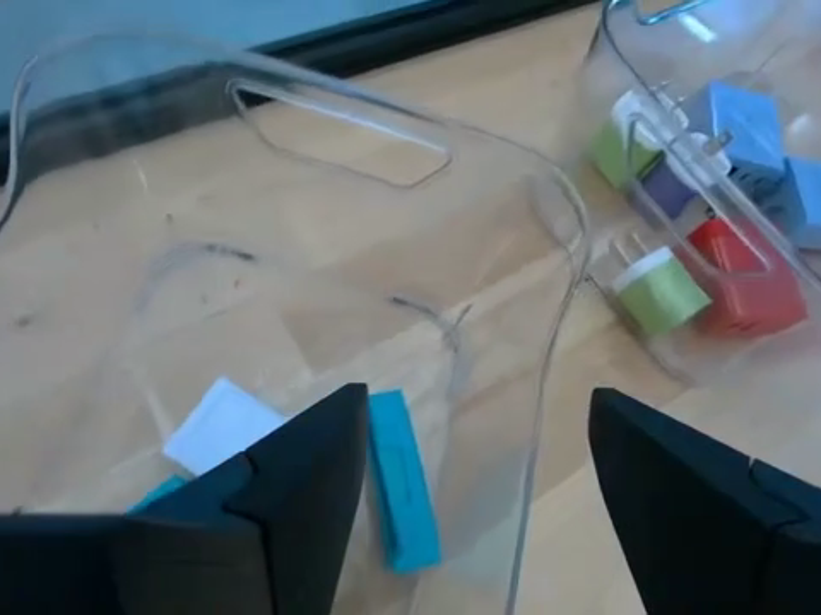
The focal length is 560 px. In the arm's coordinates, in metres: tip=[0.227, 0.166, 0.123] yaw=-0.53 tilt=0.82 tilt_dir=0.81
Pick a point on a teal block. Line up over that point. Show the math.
Teal block: pixel (401, 479)
Spot straight below the gripper: (387, 486)
Gap right in the picture ≈ 0.005 m
Gap up in the picture ≈ 0.003 m
Picture right, in the arm's axes = (cos(yaw), sin(yaw)) = (cos(-0.53), sin(-0.53)) = (0.863, -0.506)
Picture up, in the arm's axes = (-sin(yaw), cos(yaw)) = (0.506, 0.863)
Move = gap right × picture right + gap up × picture up = 0.005 × (0.863, -0.506) + 0.003 × (0.506, 0.863) = (0.006, 0.000) m
New position = tip + move = (0.227, 0.166) + (0.006, 0.000) = (0.233, 0.166) m
Distance to move = √(0.006² + 0.000²) = 0.006 m
Lined up already (within 0.02 m)? 0.006 < 0.02, so yes
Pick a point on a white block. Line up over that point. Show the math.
White block: pixel (219, 424)
Spot straight below the gripper: (387, 486)
Gap right in the picture ≈ -0.065 m
Gap up in the picture ≈ 0.027 m
Picture right, in the arm's axes = (cos(yaw), sin(yaw)) = (cos(-0.53), sin(-0.53)) = (0.863, -0.506)
Picture up, in the arm's axes = (-sin(yaw), cos(yaw)) = (0.506, 0.863)
Move = gap right × picture right + gap up × picture up = -0.065 × (0.863, -0.506) + 0.027 × (0.506, 0.863) = (-0.042, 0.056) m
New position = tip + move = (0.227, 0.166) + (-0.042, 0.056) = (0.185, 0.222) m
Distance to move = √((-0.042)² + 0.056²) = 0.070 m
Lined up already (within 0.02 m)? 0.070 ≥ 0.02, so no
